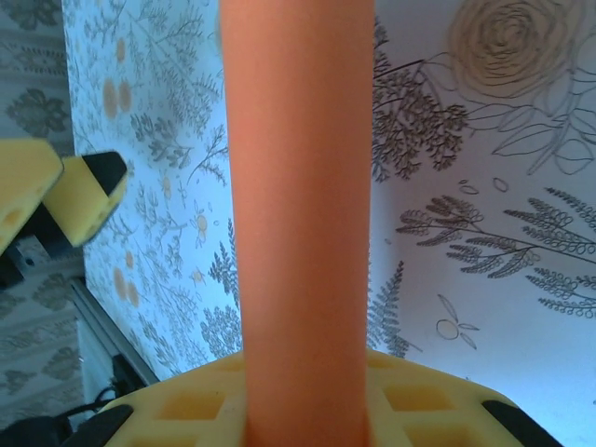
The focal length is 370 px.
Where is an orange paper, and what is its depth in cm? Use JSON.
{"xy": [299, 56], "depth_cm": 5.0}
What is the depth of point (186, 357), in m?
0.316
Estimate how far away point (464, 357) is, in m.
0.136
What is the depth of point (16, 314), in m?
0.561
